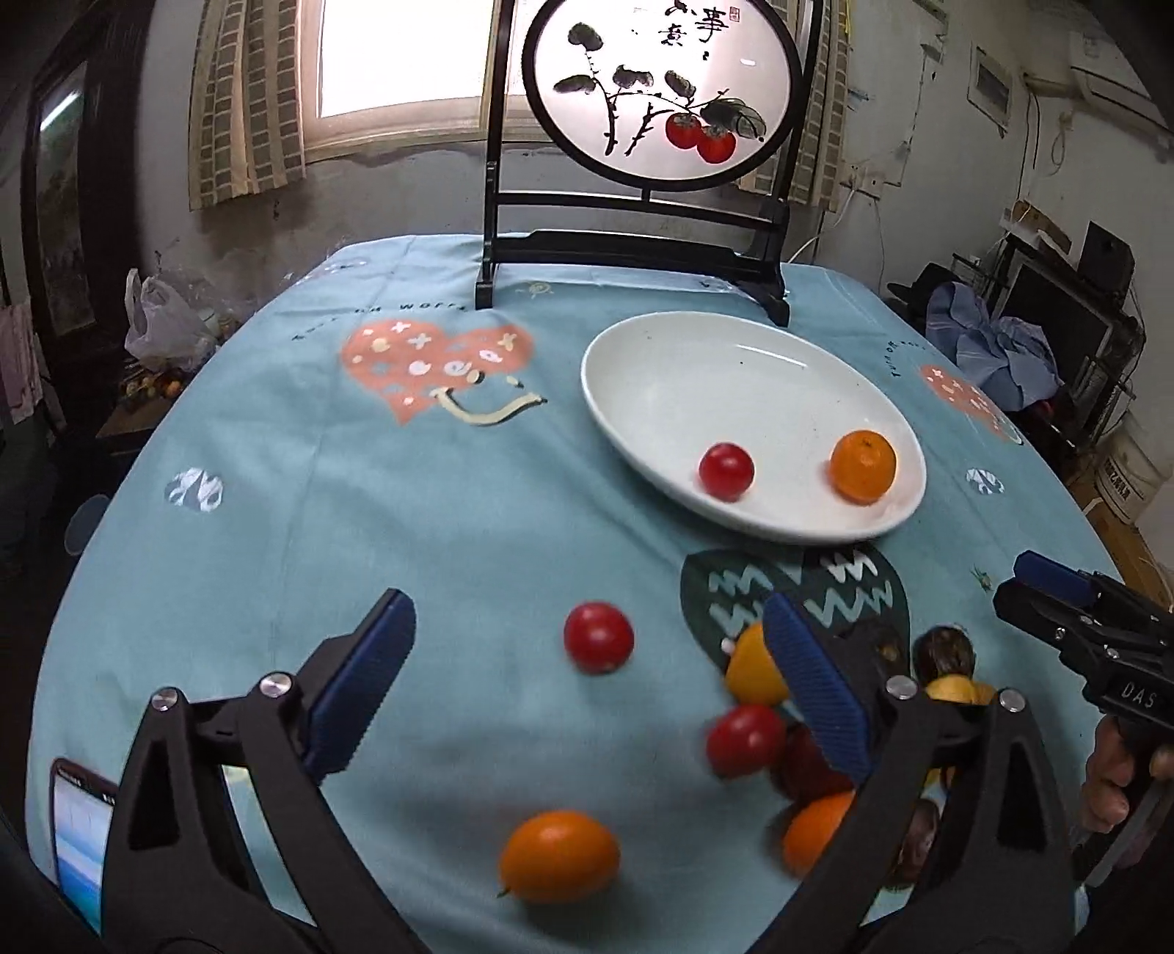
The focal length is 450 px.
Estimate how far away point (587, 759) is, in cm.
14.7
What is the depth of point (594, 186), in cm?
95.6
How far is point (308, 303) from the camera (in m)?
0.389
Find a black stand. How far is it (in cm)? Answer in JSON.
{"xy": [631, 257], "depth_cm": 48.3}
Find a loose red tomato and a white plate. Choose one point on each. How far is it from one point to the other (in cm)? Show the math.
Loose red tomato: at (598, 638), depth ~ 16.8 cm
White plate: at (624, 411), depth ~ 30.1 cm
Offset across the image ~ 10.6 cm
Depth offset = 30.1 - 16.8 = 13.3 cm
Total distance = sqrt(offset across the image**2 + depth offset**2) = sqrt(10.6**2 + 13.3**2) = 17.0 cm
